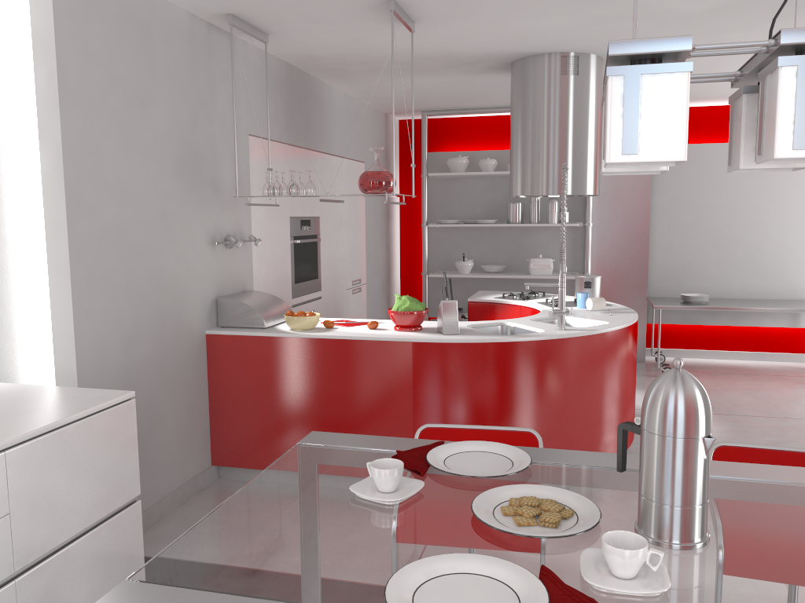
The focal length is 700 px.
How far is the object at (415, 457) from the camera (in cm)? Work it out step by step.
Endpoints: (442, 441), (420, 476)
Physical span ≈ 8.7 cm
Span in the image = √((442 - 420)² + (476 - 441)²) = 41 px
Depth = focal length × physical span / span in the image = 700 × 8.7 / 41 = 148.5 cm
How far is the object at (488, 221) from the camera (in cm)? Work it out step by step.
Endpoints: (475, 221), (496, 221)
Physical span ≈ 21.3 cm
Span in the image = 496 - 475 = 21 px
Depth = focal length × physical span / span in the image = 700 × 21.3 / 21 = 710.0 cm
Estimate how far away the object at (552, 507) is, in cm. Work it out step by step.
Endpoints: (539, 505), (566, 507)
Physical span ≈ 4.5 cm
Span in the image = √((566 - 539)² + (507 - 505)²) = 27 px
Depth = focal length × physical span / span in the image = 700 × 4.5 / 27 = 116.7 cm
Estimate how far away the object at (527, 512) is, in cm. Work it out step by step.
Endpoints: (514, 509), (541, 514)
Physical span ≈ 4.6 cm
Span in the image = √((541 - 514)² + (514 - 509)²) = 27 px
Depth = focal length × physical span / span in the image = 700 × 4.6 / 27 = 119.3 cm
